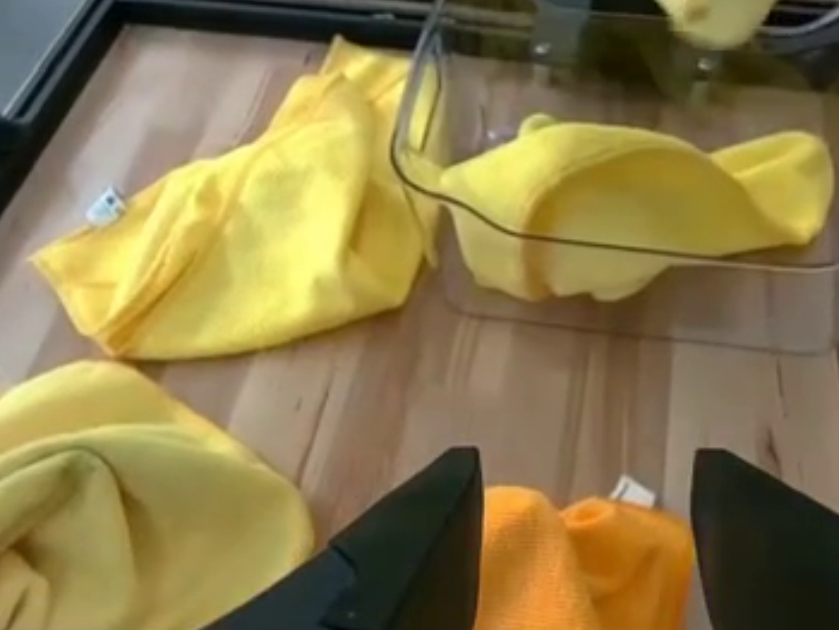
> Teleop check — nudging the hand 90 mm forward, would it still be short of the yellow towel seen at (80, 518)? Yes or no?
Yes.
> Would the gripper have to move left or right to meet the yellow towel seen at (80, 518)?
Left.
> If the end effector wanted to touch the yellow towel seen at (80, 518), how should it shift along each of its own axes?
194 mm to the left, 116 mm down and 177 mm forward.
